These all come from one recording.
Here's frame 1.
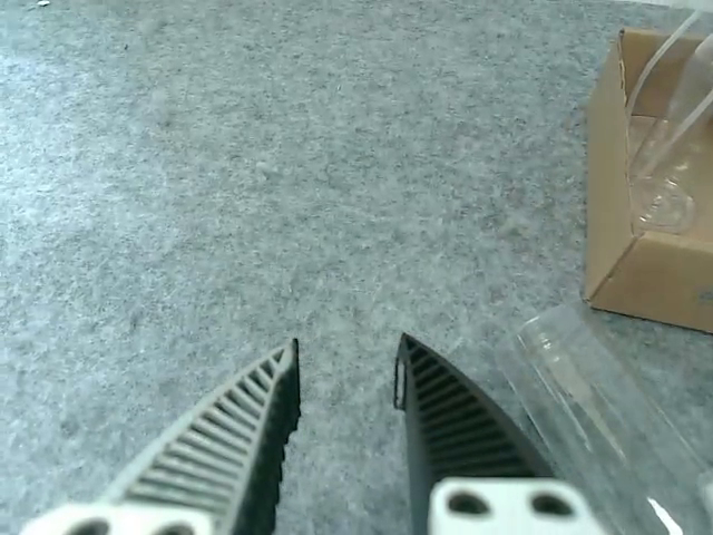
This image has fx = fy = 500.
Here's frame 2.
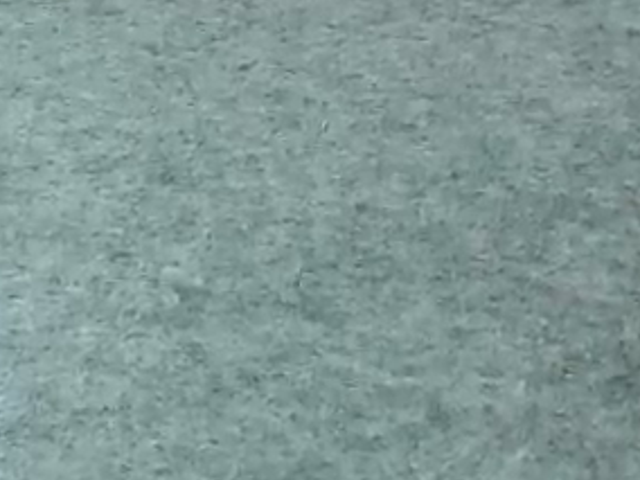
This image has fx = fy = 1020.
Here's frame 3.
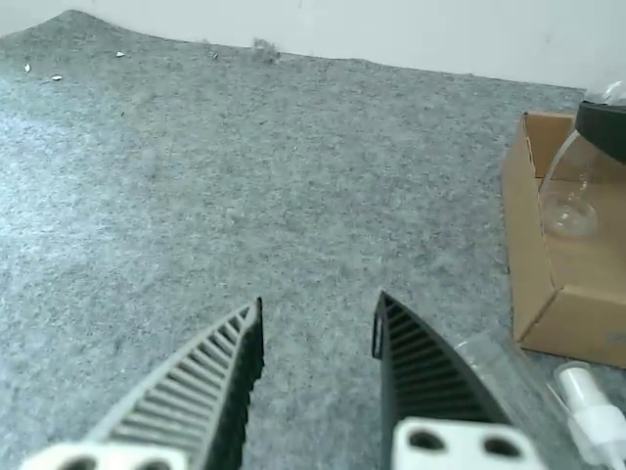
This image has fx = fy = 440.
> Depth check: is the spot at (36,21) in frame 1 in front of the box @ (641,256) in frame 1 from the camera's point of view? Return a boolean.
False
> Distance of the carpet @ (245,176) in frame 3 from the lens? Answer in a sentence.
Seen from the camera, the carpet @ (245,176) in frame 3 lies at a depth of 31.0 cm.
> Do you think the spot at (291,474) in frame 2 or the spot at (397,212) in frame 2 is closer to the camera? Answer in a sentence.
For the spot at (291,474) in frame 2 versus the spot at (397,212) in frame 2, closer to the camera is the spot at (291,474) in frame 2.
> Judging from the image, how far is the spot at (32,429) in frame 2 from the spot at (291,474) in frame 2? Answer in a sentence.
From the spot at (32,429) in frame 2 to the spot at (291,474) in frame 2 it is 7.3 cm.
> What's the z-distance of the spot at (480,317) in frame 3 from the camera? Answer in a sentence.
The distance between the lens and the spot at (480,317) in frame 3 is 24.1 cm.
